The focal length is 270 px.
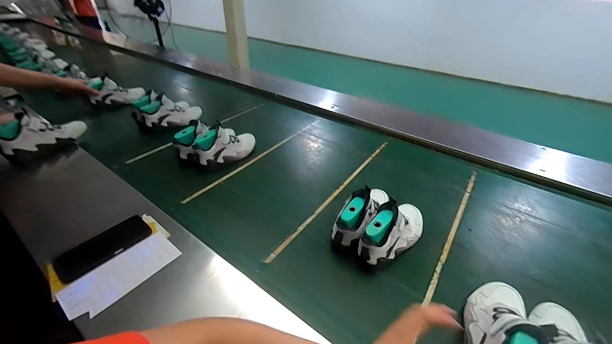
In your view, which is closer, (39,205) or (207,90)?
(39,205)

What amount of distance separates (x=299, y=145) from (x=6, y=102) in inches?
50.22

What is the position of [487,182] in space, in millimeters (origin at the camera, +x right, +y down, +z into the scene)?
(555, 32, 818)

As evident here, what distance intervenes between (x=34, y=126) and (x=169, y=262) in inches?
27.01

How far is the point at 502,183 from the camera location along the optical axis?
0.812 m

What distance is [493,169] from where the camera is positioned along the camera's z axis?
0.880 meters

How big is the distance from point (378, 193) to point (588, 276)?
1.542ft

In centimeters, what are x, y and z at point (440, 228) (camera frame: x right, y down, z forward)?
(34.4, 14.4, 68.4)

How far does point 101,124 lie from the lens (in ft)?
3.604

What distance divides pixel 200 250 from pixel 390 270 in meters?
0.412

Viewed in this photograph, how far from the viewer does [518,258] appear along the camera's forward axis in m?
0.614

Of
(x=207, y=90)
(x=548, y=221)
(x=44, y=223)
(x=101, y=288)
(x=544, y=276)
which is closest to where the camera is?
(x=101, y=288)

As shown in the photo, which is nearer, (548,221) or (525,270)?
(525,270)

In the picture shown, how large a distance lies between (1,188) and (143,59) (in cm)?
145.9

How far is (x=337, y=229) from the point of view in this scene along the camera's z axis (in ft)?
1.887

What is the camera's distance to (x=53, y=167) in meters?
0.870

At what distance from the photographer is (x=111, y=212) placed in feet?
3.019

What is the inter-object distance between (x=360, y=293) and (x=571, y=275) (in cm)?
46.8

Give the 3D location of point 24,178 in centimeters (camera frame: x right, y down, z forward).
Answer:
(-88.9, 2.0, 84.4)

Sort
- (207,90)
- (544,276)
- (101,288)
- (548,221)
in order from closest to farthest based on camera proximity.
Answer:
(101,288) < (544,276) < (548,221) < (207,90)

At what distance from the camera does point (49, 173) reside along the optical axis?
85.9 centimetres

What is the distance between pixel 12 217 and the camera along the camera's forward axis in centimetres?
84.9
